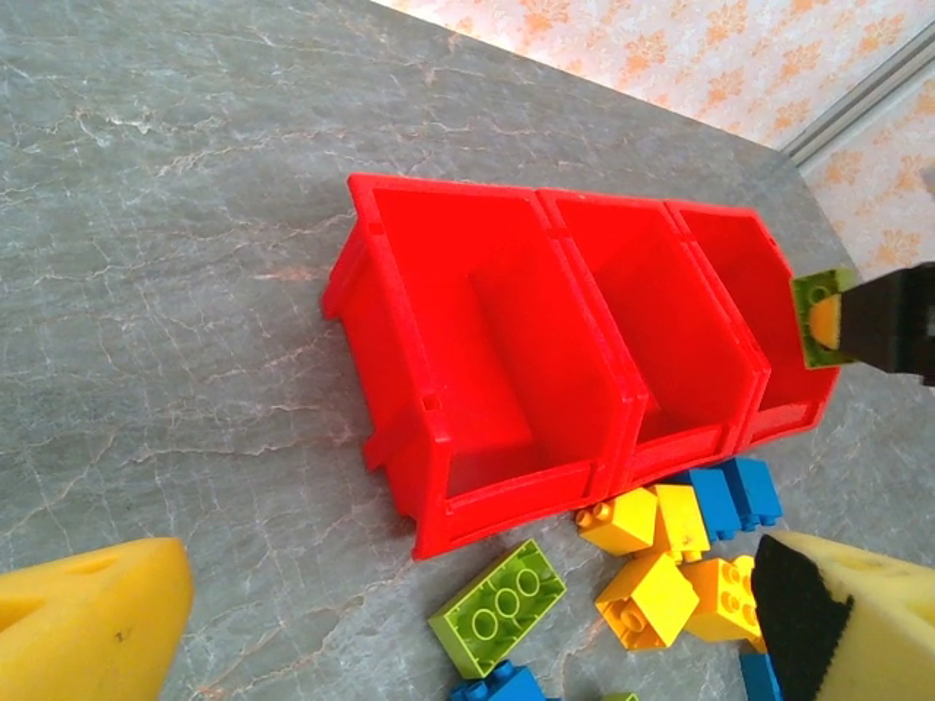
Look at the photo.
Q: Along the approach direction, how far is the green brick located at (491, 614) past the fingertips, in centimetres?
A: 11.6 centimetres
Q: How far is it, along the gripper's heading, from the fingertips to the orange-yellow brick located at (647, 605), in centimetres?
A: 14.1 centimetres
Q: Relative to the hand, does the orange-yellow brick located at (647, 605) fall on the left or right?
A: Right
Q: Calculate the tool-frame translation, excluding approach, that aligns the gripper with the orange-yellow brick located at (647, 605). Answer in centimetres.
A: 9.4 centimetres to the right and 17.5 centimetres down
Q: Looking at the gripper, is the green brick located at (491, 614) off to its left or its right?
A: Right
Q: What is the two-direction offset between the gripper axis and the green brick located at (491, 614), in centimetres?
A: 1.1 centimetres to the right and 15.2 centimetres down
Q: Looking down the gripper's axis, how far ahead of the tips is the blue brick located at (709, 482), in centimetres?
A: 22.3 centimetres
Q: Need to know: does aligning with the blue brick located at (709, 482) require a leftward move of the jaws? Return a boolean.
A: False
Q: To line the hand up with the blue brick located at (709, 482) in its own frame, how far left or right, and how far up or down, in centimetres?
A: 15.3 centimetres to the right and 16.0 centimetres down
